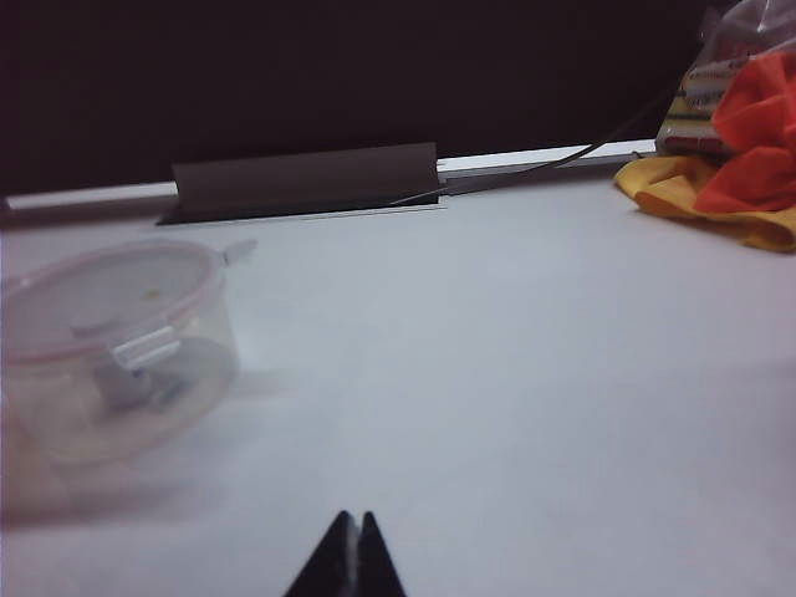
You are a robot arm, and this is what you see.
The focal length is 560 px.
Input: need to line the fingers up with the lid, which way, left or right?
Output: left
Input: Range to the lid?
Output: about 0.408 metres
